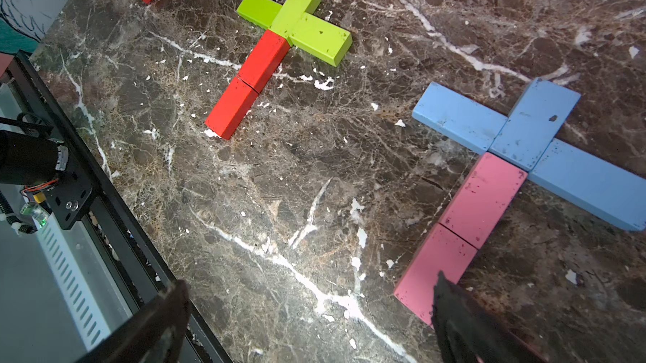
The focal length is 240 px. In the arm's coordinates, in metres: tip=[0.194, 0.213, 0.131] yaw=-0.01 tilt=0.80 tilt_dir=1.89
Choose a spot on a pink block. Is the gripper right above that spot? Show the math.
Pink block: pixel (478, 205)
Going straight down, the gripper lands at: (354, 257)
Offset right in the picture: about 0.093 m
Offset up in the picture: about 0.039 m
Picture right, in the arm's axes = (cos(yaw), sin(yaw)) = (cos(-0.01), sin(-0.01)) = (1.000, -0.010)
Picture up, in the arm's axes = (-sin(yaw), cos(yaw)) = (0.010, 1.000)
Move = offset right * picture right + offset up * picture up = 0.093 * (1.000, -0.010) + 0.039 * (0.010, 1.000) = (0.093, 0.038) m
Goal = tip + move = (0.194, 0.213) + (0.093, 0.038) = (0.287, 0.251) m
Length of the move = sqrt(0.093^2 + 0.038^2) = 0.100 m
Lined up (within 0.02 m)? 0.100 >= 0.02, so no
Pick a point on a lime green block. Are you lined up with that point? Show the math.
Lime green block: pixel (258, 8)
Going straight down, the gripper lands at: (354, 257)
Offset right in the picture: about -0.099 m
Offset up in the picture: about 0.252 m
Picture right, in the arm's axes = (cos(yaw), sin(yaw)) = (cos(-0.01), sin(-0.01)) = (1.000, -0.010)
Picture up, in the arm's axes = (-sin(yaw), cos(yaw)) = (0.010, 1.000)
Move = offset right * picture right + offset up * picture up = -0.099 * (1.000, -0.010) + 0.252 * (0.010, 1.000) = (-0.096, 0.253) m
Goal = tip + move = (0.194, 0.213) + (-0.096, 0.253) = (0.098, 0.466) m
Length of the move = sqrt((-0.096)^2 + 0.253^2) = 0.271 m
Lined up (within 0.02 m)? 0.271 >= 0.02, so no
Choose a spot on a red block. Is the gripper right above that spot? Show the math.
Red block: pixel (239, 97)
Going straight down, the gripper lands at: (354, 257)
Offset right in the picture: about -0.118 m
Offset up in the picture: about 0.150 m
Picture right, in the arm's axes = (cos(yaw), sin(yaw)) = (cos(-0.01), sin(-0.01)) = (1.000, -0.010)
Picture up, in the arm's axes = (-sin(yaw), cos(yaw)) = (0.010, 1.000)
Move = offset right * picture right + offset up * picture up = -0.118 * (1.000, -0.010) + 0.150 * (0.010, 1.000) = (-0.116, 0.151) m
Goal = tip + move = (0.194, 0.213) + (-0.116, 0.151) = (0.078, 0.364) m
Length of the move = sqrt((-0.116)^2 + 0.151^2) = 0.190 m
Lined up (within 0.02 m)? 0.190 >= 0.02, so no
